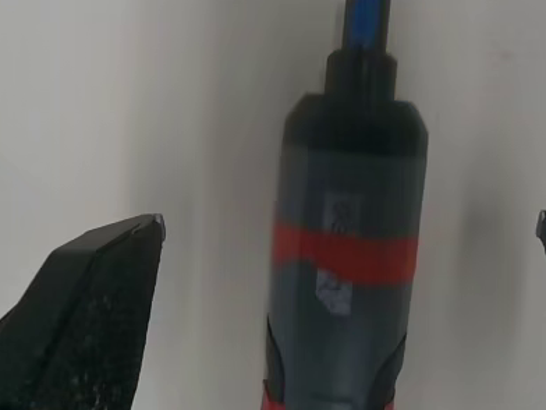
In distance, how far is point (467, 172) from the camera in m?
0.125

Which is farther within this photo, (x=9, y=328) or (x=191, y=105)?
(x=191, y=105)

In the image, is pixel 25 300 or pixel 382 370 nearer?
pixel 25 300

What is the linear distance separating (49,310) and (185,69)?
82 millimetres

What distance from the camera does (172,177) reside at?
0.140 meters

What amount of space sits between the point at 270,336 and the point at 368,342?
23 millimetres

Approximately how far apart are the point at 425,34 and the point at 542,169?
0.041 metres

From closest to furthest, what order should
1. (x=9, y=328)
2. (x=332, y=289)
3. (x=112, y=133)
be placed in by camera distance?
1. (x=9, y=328)
2. (x=332, y=289)
3. (x=112, y=133)

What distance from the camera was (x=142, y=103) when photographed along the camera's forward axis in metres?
0.138

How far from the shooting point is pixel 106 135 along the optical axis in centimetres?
14.1

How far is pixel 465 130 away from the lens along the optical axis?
12.4 cm

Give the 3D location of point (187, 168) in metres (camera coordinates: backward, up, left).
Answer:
(-0.139, 0.009, 0.021)

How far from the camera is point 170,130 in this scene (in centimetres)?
13.8

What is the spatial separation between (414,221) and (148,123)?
70 millimetres

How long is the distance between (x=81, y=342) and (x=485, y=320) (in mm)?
91

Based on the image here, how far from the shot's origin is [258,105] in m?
0.133

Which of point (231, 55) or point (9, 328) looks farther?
point (231, 55)

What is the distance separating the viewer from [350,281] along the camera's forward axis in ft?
0.360

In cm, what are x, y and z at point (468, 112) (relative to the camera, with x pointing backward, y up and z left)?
(-12.4, 2.1, -4.5)

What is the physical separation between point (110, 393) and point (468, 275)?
8.4 centimetres

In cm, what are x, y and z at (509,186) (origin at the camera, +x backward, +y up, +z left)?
(-12.4, 0.4, -5.5)

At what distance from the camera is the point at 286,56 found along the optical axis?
130mm

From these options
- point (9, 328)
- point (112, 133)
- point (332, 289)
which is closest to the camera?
point (9, 328)
